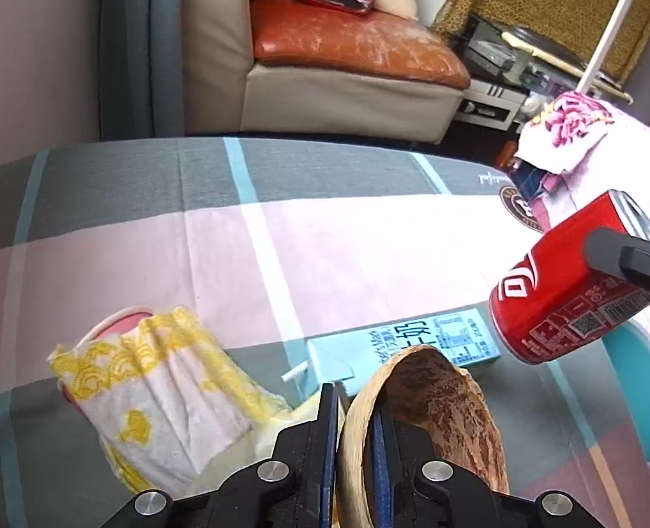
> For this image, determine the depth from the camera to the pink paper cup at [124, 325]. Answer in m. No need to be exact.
Roughly 0.17 m from the viewpoint.
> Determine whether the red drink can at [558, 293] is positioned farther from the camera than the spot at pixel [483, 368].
no
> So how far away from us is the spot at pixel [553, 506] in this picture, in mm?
53 mm or so.
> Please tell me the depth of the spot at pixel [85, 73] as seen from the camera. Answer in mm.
696 mm from the camera.
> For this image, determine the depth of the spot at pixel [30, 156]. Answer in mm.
325 mm, roughly.
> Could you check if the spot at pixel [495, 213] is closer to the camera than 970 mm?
yes
